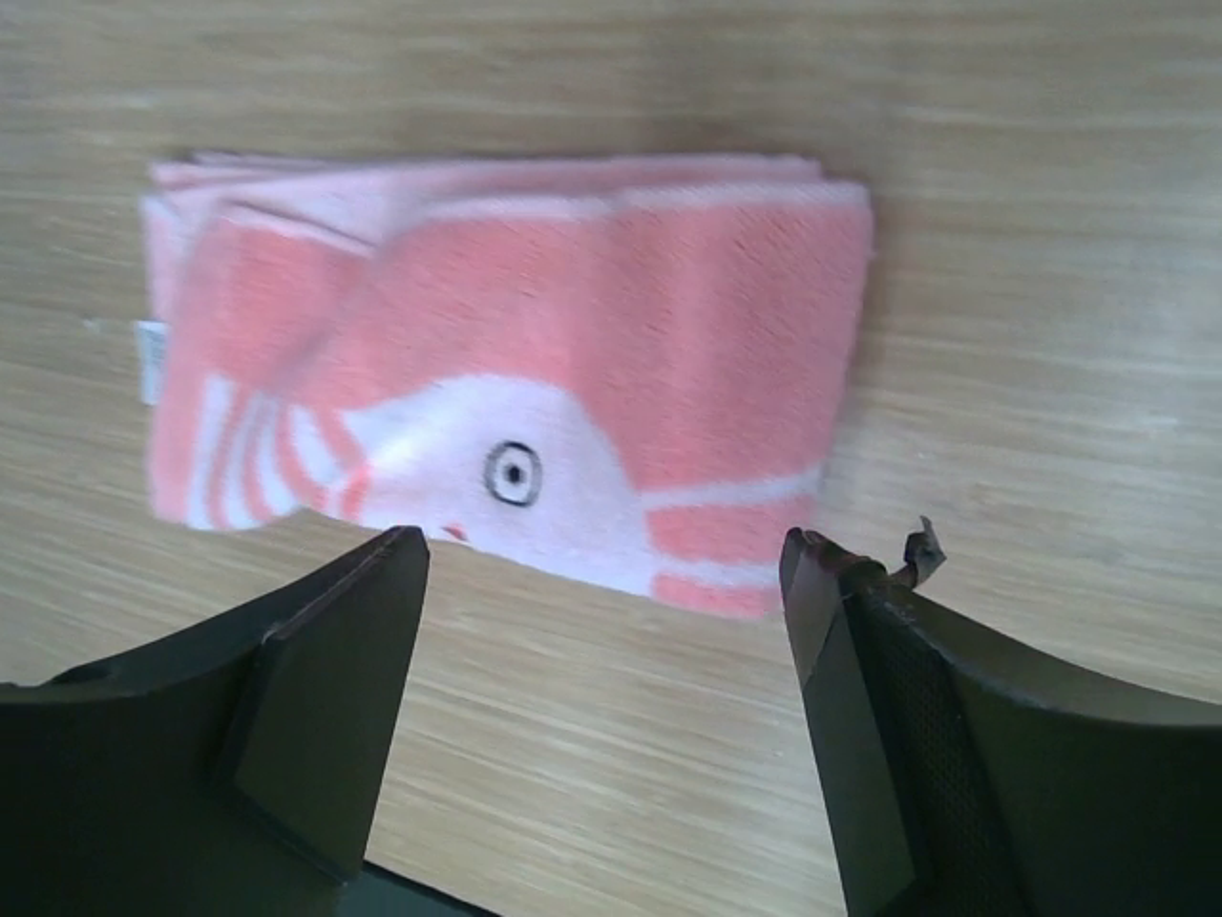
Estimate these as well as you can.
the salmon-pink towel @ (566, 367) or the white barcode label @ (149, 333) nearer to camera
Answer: Of the two, the salmon-pink towel @ (566, 367) and the white barcode label @ (149, 333), the one nearest the camera is the salmon-pink towel.
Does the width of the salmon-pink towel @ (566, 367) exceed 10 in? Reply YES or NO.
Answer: NO
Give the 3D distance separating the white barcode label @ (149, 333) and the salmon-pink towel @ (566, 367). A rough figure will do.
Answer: The direct distance between the white barcode label @ (149, 333) and the salmon-pink towel @ (566, 367) works out to 19 cm.
